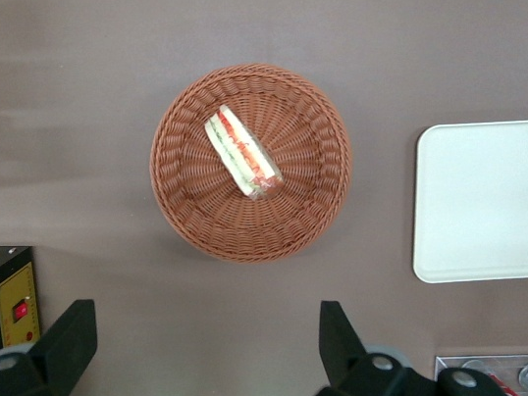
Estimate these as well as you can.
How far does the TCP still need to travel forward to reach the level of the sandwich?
35.0 cm
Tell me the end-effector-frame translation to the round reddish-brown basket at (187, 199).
6.6 cm to the left, then 4.4 cm down, then 43.8 cm forward
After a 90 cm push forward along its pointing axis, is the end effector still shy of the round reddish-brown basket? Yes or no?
no
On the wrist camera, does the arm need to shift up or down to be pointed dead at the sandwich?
up
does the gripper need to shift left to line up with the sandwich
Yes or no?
no
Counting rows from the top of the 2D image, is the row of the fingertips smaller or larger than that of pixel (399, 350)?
smaller
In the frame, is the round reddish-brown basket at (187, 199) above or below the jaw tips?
above
